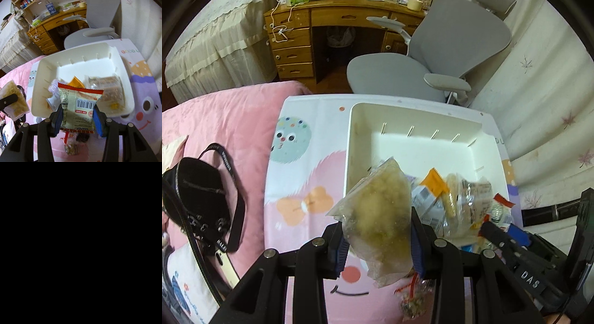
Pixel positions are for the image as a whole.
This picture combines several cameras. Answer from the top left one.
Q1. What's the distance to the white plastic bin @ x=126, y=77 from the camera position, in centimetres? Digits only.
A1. 18.1

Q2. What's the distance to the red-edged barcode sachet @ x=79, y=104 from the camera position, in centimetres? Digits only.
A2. 9.9

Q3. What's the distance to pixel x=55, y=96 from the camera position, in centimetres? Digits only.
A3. 22.1

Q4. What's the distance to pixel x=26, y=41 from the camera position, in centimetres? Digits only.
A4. 96.0

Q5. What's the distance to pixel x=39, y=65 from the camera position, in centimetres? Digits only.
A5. 28.5

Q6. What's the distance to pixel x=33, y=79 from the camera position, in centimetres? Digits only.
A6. 38.2

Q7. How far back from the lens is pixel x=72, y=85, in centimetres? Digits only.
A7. 23.5

